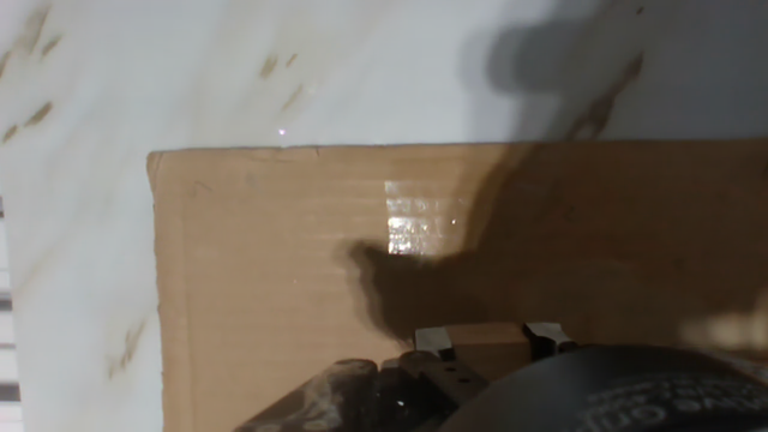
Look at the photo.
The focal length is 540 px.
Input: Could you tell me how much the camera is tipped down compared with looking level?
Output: 83 deg
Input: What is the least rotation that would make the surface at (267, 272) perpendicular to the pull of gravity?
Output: 1 deg
